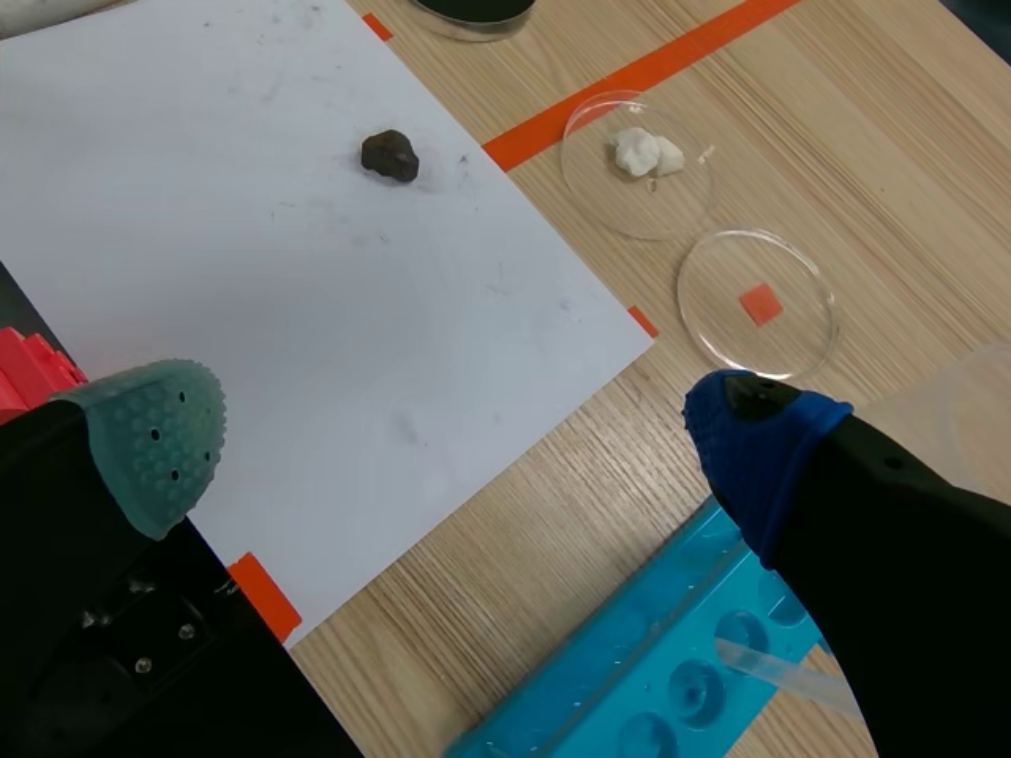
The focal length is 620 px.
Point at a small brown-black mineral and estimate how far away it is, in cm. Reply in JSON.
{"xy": [387, 153], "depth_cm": 30.0}
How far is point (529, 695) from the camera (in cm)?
23.3
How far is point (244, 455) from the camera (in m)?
0.250
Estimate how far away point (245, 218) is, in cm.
28.4
